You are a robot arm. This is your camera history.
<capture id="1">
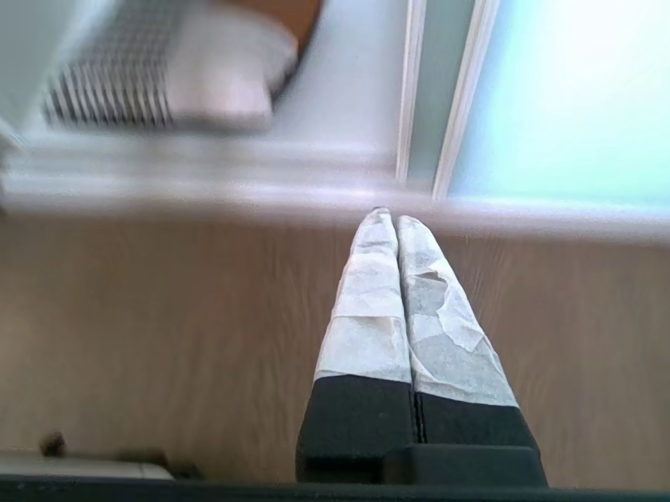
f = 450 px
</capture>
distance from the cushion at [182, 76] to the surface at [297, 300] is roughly 435 millimeters
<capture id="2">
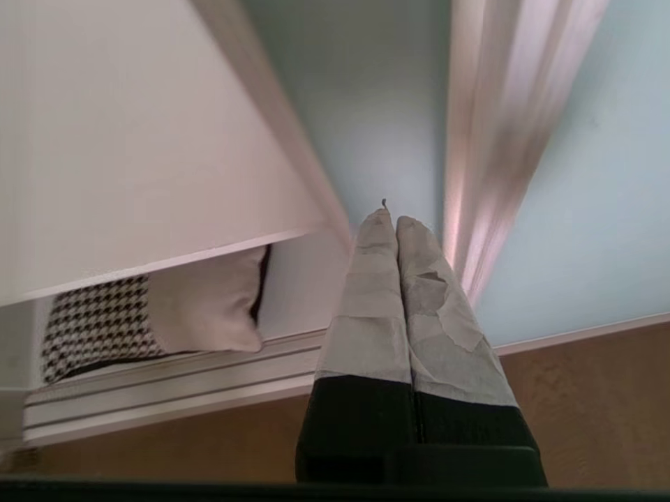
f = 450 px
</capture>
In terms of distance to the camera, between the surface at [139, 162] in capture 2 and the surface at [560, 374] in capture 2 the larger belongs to the surface at [560, 374] in capture 2.
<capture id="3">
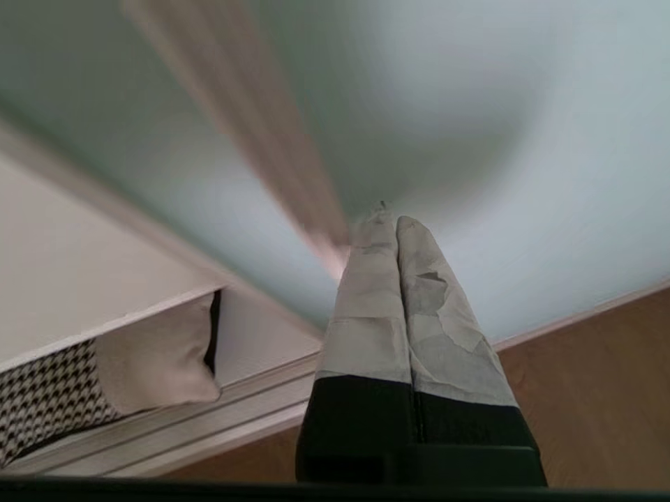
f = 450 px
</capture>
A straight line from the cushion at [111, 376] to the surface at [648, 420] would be 936 millimeters long.
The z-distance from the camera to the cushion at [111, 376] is 737 millimeters.
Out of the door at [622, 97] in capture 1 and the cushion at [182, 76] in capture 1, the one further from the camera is the cushion.
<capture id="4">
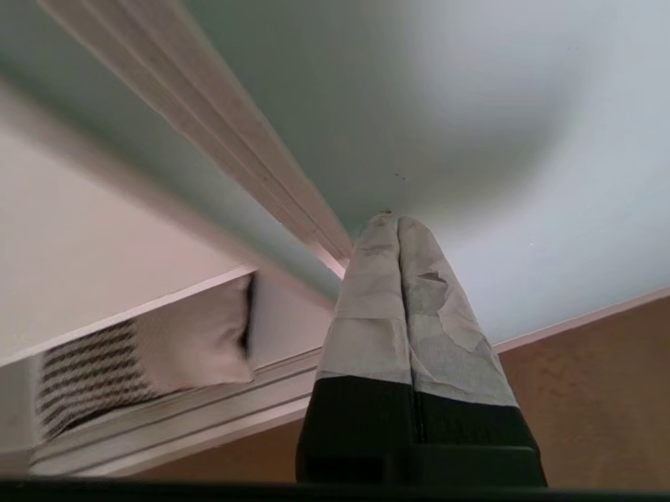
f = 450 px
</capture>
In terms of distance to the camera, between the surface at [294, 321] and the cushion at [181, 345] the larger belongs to the surface at [294, 321].
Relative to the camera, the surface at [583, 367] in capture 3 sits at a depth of 824 millimeters.
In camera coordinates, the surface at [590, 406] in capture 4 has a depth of 773 millimeters.
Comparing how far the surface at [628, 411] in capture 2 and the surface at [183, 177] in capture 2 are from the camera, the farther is the surface at [628, 411] in capture 2.
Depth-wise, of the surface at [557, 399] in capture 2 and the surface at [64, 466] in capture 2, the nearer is the surface at [557, 399] in capture 2.
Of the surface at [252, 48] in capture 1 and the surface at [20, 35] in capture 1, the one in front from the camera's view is the surface at [252, 48] in capture 1.
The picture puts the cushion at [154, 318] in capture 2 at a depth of 768 millimeters.
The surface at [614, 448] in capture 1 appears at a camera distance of 715 millimeters.
